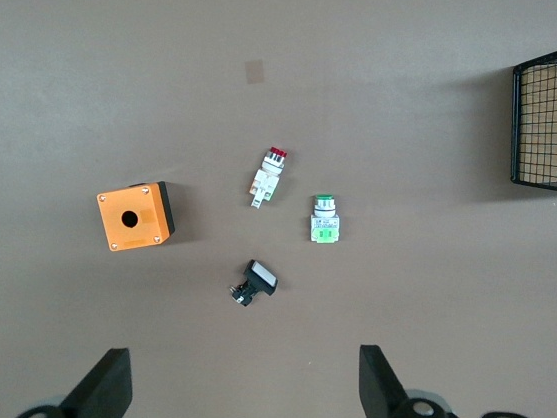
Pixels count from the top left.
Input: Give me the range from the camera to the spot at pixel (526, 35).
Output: 51.0 centimeters
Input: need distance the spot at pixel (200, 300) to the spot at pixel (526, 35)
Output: 57.7 centimeters
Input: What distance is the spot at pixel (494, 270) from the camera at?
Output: 56.5 centimeters
